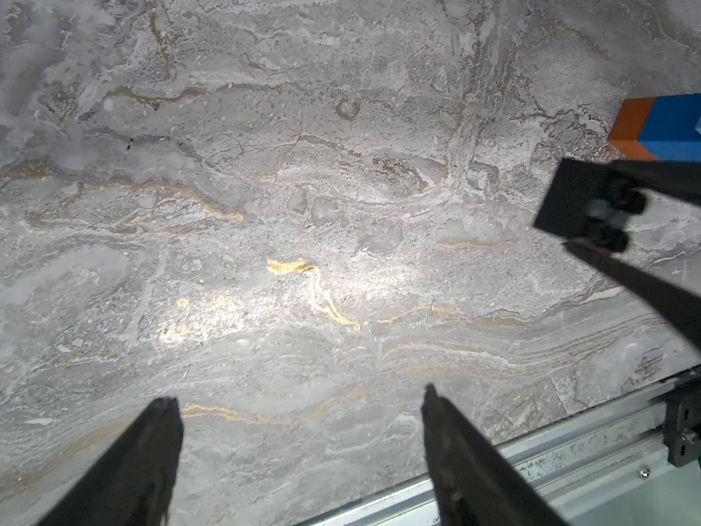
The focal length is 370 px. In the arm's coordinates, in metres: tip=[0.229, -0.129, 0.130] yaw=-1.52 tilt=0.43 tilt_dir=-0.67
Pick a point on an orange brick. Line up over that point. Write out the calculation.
Orange brick: pixel (632, 116)
Where the gripper would land: (241, 272)
Gap right in the picture ≈ 0.272 m
Gap up in the picture ≈ 0.084 m
Picture right, in the arm's axes = (cos(yaw), sin(yaw)) = (cos(-1.52), sin(-1.52)) = (0.051, -0.999)
Picture up, in the arm's axes = (-sin(yaw), cos(yaw)) = (0.999, 0.051)
Move = gap right × picture right + gap up × picture up = 0.272 × (0.051, -0.999) + 0.084 × (0.999, 0.051) = (0.098, -0.267) m
Target = tip + move = (0.229, -0.129) + (0.098, -0.267) = (0.327, -0.396) m
Distance to move = √(0.098² + (-0.267)²) = 0.284 m
Lined up already (within 0.02 m)? 0.284 ≥ 0.02, so no
